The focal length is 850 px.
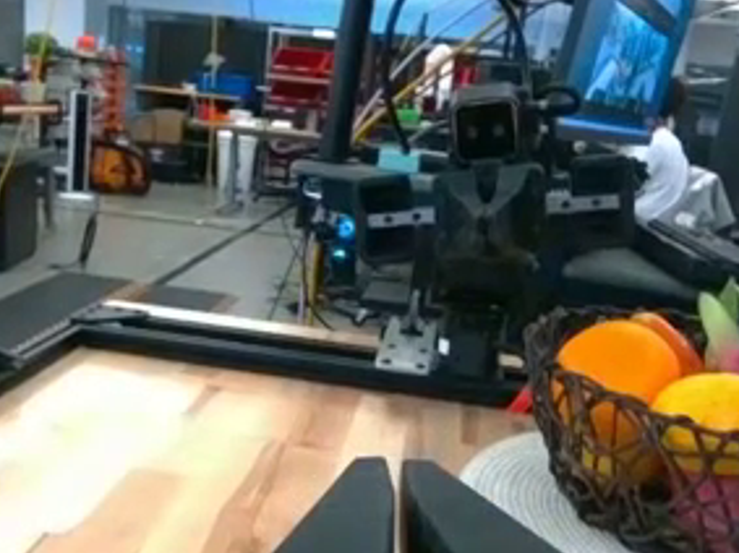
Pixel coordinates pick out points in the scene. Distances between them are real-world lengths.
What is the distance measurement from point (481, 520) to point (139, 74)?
537.5cm

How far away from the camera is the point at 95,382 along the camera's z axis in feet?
1.924

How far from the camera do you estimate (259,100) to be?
16.812 ft

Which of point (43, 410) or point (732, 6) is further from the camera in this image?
point (732, 6)

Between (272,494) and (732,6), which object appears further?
(732,6)

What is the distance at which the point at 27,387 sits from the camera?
56.7 cm

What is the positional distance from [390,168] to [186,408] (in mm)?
223

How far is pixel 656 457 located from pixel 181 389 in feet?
1.048

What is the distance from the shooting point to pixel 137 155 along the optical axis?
497.6 cm

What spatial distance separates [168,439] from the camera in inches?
19.97

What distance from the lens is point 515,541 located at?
0.079 meters

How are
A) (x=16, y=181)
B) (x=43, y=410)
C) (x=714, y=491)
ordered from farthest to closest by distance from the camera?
(x=16, y=181)
(x=43, y=410)
(x=714, y=491)

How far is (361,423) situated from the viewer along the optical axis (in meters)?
0.565

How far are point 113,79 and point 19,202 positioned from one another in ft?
4.618

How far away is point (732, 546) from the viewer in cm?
40.7

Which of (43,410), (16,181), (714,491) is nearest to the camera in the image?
(714,491)

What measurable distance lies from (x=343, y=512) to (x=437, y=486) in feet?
0.045

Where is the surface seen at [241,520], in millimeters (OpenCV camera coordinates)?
(-66, 126, 423)

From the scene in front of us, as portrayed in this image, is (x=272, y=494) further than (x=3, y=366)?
No

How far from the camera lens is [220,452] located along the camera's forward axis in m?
0.498

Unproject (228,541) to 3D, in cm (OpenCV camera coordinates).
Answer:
(-7.0, 13.1, 40.6)

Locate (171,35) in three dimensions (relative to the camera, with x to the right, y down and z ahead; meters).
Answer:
(-1.190, -1.425, 5.086)

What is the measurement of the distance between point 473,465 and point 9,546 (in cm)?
26.9
